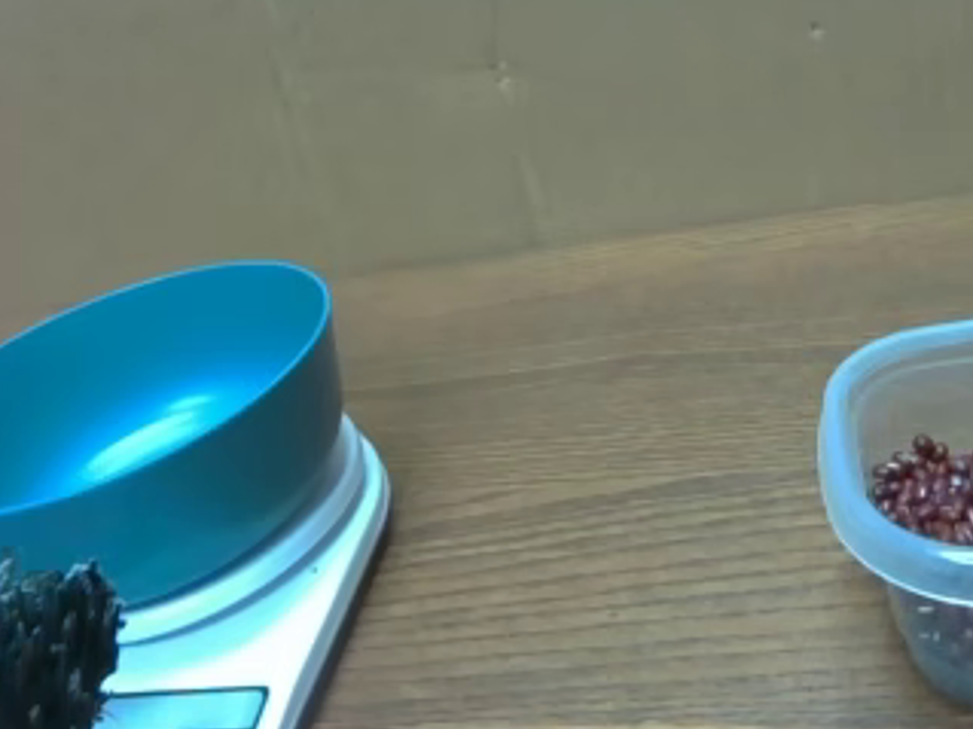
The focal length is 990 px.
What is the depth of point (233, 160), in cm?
66.5
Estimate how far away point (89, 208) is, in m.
0.699
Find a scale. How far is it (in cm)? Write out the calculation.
Pixel: (230, 645)
Edge pixels: (173, 598), (327, 664)
Span in the image = √((327 − 173)² + (664 − 598)²) = 168 px
Real span ≈ 6.0 cm
Depth = focal length × real span / span in the image = 990 × 6.0 / 168 = 35.4 cm
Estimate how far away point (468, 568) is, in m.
0.388
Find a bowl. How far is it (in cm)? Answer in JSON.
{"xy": [96, 437], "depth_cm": 43.1}
